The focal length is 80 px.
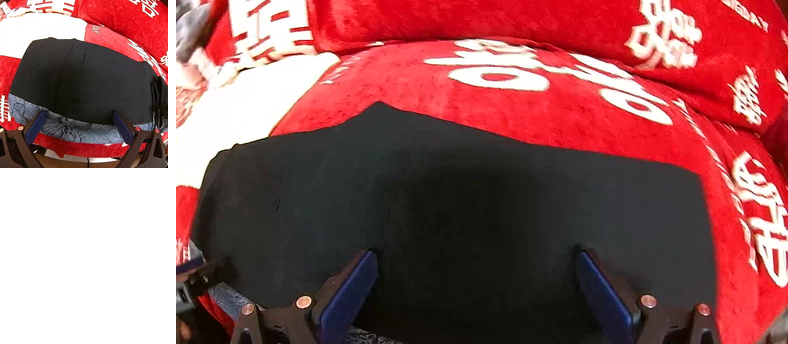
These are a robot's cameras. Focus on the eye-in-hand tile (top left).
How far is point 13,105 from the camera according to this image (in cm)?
8.8

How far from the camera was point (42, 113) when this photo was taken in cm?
8.9

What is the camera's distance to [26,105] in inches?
3.59

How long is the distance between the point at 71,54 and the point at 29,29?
0.209m

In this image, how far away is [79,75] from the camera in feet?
0.387

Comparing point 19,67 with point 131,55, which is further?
point 131,55

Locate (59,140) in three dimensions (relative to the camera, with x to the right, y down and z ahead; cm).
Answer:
(-3.6, 8.5, 9.4)

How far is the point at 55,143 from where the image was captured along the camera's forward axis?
0.309ft

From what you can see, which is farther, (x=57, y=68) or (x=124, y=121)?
(x=57, y=68)

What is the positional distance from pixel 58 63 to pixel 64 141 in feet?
0.404

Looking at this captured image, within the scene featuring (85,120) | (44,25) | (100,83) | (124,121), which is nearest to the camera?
(124,121)

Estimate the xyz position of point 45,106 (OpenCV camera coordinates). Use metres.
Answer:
(-0.052, 0.030, 0.095)

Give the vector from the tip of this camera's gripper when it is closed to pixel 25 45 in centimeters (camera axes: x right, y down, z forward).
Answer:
(-13.9, -14.2, 1.6)

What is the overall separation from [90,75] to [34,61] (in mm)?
97

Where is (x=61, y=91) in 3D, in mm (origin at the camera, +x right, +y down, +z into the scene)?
(-31, 10, 105)

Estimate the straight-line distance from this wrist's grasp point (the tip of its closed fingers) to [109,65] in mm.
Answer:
90

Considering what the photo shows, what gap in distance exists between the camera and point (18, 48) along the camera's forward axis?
13.5 centimetres

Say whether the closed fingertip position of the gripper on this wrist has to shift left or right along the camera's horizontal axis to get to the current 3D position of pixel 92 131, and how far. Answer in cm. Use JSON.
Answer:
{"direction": "right", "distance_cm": 2.1}

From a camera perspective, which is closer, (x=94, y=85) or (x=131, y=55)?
(x=94, y=85)

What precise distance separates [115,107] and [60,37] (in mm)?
214

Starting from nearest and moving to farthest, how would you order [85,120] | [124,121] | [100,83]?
[124,121] < [85,120] < [100,83]

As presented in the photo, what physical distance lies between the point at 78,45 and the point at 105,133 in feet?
0.520

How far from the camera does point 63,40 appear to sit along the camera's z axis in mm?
140

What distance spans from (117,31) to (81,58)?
38.3 cm

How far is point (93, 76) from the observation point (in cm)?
12.1

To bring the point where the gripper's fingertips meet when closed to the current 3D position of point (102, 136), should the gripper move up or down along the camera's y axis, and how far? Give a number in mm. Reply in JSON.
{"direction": "down", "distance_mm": 37}

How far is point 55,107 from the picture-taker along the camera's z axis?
0.097 metres
